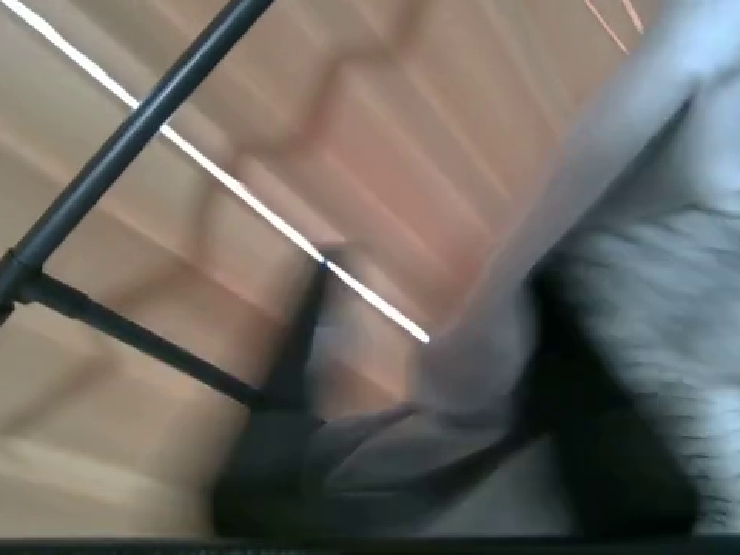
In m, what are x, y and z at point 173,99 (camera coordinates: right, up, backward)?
(-0.149, 0.134, -0.379)

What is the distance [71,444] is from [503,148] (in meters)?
0.768

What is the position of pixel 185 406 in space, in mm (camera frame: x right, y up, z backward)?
(-283, -196, -770)

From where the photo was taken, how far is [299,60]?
617 mm

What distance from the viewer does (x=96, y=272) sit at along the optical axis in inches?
24.10

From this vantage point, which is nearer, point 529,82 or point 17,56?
point 17,56

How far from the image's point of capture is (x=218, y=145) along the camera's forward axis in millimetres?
596

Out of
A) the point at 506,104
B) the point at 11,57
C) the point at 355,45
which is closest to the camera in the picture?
the point at 11,57

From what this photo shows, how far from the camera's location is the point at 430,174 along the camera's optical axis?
2.572ft

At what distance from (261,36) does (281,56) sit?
0.031 meters

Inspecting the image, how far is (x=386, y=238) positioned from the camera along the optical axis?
785 millimetres

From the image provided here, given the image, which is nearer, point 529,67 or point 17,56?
point 17,56

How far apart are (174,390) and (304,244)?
0.977 feet

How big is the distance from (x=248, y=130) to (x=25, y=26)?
230 millimetres

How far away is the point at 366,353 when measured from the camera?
0.892 meters

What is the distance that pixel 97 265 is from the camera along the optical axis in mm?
613

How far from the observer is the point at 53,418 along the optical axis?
0.650 m

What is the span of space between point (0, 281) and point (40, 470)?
0.445 metres

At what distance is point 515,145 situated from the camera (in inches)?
32.86

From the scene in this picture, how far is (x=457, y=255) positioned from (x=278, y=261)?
32.3 cm

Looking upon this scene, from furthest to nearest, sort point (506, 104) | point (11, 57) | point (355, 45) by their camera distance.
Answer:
point (506, 104) > point (355, 45) > point (11, 57)

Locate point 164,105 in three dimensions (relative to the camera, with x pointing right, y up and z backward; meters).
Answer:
(-0.155, 0.129, -0.378)

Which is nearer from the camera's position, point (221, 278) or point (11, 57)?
point (11, 57)
